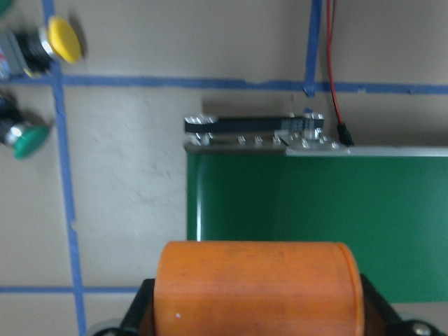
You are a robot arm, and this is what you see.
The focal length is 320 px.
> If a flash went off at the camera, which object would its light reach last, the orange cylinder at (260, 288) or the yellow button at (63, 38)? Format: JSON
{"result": "the yellow button"}
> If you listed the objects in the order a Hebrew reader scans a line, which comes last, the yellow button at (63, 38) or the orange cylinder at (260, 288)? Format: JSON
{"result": "the yellow button"}
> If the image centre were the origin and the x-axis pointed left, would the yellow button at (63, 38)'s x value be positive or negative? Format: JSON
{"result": "positive"}
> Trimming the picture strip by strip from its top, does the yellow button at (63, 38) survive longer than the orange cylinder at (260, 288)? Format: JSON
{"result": "no"}
